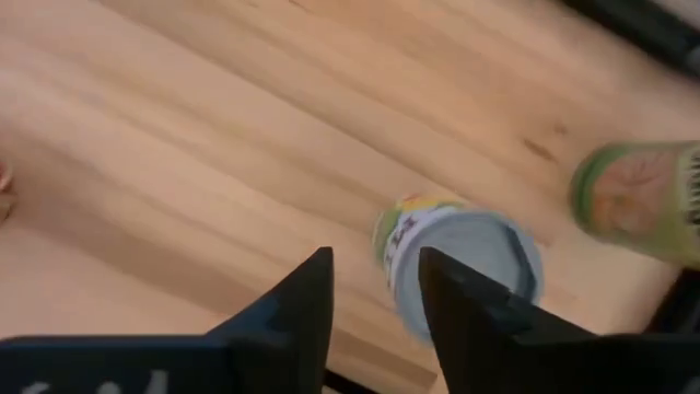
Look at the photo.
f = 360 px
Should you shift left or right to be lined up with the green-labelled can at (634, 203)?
Right

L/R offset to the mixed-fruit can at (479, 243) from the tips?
Right 4.4 cm

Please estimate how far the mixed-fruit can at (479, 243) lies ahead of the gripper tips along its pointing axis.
~3.7 cm

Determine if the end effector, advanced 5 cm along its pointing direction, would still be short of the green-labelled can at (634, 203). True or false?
True

